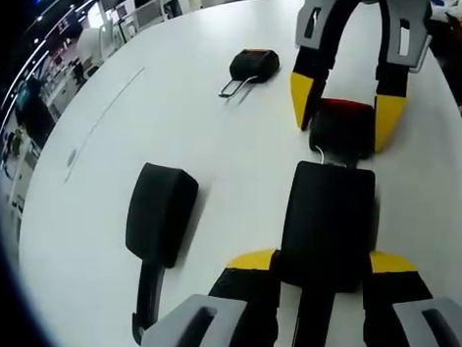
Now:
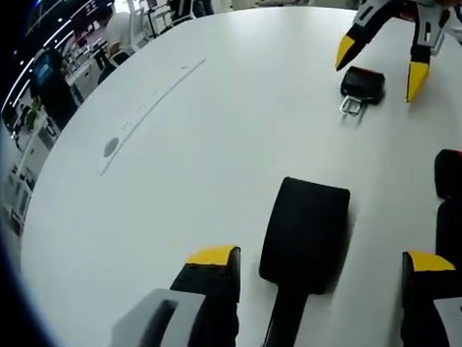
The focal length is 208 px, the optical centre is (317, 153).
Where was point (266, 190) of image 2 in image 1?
hidden
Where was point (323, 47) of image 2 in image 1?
[241, 37]
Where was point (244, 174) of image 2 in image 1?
[143, 163]
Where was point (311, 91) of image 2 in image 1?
[210, 81]
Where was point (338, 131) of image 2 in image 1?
[219, 114]
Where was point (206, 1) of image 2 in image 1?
[174, 5]
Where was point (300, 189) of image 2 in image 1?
[153, 168]
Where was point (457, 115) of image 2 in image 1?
[368, 80]
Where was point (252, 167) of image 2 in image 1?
[148, 156]
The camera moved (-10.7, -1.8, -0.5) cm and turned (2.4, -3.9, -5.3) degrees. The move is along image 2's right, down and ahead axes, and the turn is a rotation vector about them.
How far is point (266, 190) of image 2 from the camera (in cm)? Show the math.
Same point in image 1: hidden, so can't triangulate
Depth: about 16.9 cm
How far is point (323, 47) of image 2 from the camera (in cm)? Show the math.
Same point in image 1: (241, 37)
Lens distortion: too large to triangulate
Depth: about 33.8 cm
